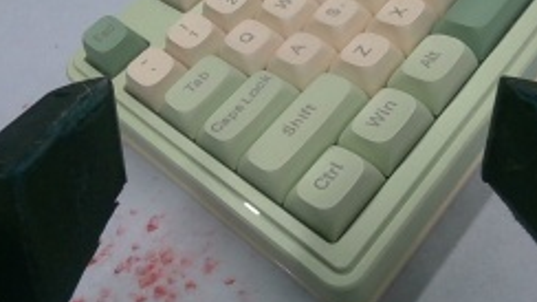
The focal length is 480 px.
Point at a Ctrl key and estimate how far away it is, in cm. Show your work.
Position in the image: (333, 192)
Edges: (308, 223), (360, 157)
Size in pixels = sqrt((360 - 308)**2 + (223 - 157)**2) = 84 px
Real size ~ 2.2 cm
Distance = focal length * real size / size in pixels = 480 * 2.2 / 84 = 12.6 cm
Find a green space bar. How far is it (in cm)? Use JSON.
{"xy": [485, 9], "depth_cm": 14.3}
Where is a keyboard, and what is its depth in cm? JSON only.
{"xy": [309, 54], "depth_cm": 15.0}
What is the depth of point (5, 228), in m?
0.068
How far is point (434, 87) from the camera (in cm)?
13.3
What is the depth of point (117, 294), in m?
0.155
